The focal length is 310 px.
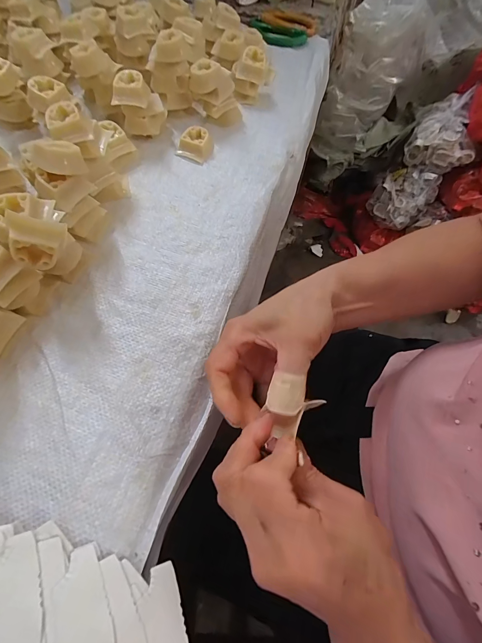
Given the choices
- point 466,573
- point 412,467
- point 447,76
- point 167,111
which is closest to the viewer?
point 466,573

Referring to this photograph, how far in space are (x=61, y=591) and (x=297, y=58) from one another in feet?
2.202

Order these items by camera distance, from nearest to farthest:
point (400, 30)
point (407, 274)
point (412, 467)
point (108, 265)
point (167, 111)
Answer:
point (412, 467) → point (407, 274) → point (108, 265) → point (167, 111) → point (400, 30)

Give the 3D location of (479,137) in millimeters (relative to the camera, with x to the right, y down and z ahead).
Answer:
(724, -558, 945)

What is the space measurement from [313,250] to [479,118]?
610 millimetres

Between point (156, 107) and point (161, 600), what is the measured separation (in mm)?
469

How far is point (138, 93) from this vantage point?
341 millimetres

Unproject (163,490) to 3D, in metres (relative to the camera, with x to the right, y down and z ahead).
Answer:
(-0.057, 0.125, 0.231)

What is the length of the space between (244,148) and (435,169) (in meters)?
0.942

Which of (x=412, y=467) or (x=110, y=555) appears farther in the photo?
(x=412, y=467)

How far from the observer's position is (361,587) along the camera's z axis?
0.144 meters

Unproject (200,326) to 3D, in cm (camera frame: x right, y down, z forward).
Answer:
(-3.7, 0.5, 28.4)

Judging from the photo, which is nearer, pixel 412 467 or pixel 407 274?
pixel 412 467

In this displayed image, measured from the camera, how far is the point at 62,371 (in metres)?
0.259

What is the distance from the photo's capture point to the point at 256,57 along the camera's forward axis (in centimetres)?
40.1

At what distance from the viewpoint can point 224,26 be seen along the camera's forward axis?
0.428 m

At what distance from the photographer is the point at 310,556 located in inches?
5.41

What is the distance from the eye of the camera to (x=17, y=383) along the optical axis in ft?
0.837

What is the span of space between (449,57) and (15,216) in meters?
1.439

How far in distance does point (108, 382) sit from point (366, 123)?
46.68 inches

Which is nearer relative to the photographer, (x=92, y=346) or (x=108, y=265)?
(x=92, y=346)

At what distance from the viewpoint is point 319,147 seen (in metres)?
1.027

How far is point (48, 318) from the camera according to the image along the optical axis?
0.924 feet
